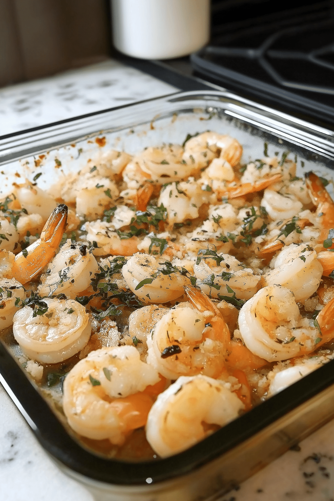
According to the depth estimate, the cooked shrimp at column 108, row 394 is 30.1 cm from the camera.
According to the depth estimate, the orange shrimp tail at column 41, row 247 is 39.5 cm from the camera.
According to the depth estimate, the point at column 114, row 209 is 45.3 cm from the camera.
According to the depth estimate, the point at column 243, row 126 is 50.2 cm from the camera.
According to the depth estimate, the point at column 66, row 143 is 48.2 cm from the camera.
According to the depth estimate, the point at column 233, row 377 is 32.6 cm from the camera.
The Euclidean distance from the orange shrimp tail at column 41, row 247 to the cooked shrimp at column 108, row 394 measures 11.9 cm.
